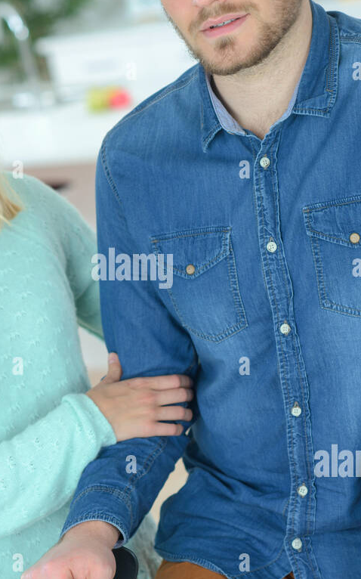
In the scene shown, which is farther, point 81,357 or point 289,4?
point 81,357

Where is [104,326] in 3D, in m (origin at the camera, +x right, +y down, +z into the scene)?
(-0.11, 0.05, 1.54)

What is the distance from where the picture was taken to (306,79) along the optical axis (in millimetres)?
1372

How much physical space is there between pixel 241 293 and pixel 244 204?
117 millimetres

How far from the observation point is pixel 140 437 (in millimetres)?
1434

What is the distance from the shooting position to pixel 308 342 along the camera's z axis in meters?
1.37

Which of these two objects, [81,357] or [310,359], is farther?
[81,357]

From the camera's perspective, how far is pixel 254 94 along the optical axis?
142 cm

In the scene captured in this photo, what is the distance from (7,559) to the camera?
148 cm

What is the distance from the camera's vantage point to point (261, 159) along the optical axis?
4.54 feet

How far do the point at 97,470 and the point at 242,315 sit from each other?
28 cm

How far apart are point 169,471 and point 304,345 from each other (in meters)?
0.28

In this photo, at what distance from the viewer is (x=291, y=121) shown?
1.38 metres

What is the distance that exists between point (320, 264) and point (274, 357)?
141 millimetres

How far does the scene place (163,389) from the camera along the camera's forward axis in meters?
1.47

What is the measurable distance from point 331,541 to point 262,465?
134 mm

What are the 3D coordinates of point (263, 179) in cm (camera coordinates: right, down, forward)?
(11, -14, 139)

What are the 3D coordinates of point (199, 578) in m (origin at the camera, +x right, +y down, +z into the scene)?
(0.02, 0.38, 1.40)

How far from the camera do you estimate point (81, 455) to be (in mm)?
1399

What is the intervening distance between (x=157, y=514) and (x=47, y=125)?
4.37ft
